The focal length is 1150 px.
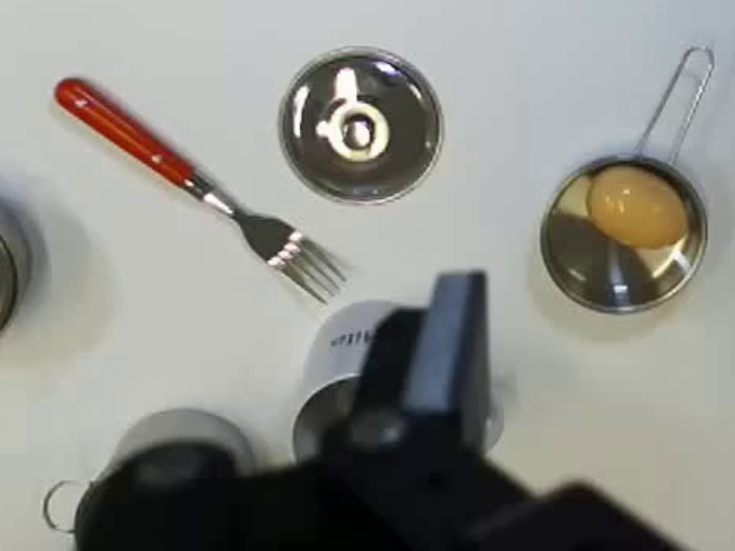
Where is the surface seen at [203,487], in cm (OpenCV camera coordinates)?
(-1.4, 1.9, 11.0)

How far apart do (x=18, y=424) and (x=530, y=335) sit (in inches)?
12.44

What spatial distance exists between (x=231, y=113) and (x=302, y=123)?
0.131 feet

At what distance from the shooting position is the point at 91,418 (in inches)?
29.77

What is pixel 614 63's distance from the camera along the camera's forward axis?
2.107ft

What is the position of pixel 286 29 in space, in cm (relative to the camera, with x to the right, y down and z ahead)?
(-4.4, -13.8, 65.4)

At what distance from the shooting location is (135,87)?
0.675 metres

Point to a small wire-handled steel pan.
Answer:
(605,273)

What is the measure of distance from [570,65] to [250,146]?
7.46 inches

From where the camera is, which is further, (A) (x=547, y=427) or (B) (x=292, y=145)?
(A) (x=547, y=427)

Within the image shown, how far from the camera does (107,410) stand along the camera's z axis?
753 mm

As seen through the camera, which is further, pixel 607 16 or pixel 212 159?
pixel 212 159

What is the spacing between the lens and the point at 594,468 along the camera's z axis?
0.742m

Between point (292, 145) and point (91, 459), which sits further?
point (91, 459)

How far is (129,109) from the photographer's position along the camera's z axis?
680 mm

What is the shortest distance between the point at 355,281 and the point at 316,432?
9.8cm

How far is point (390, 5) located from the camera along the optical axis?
64.3 centimetres

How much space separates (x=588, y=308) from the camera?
700 mm
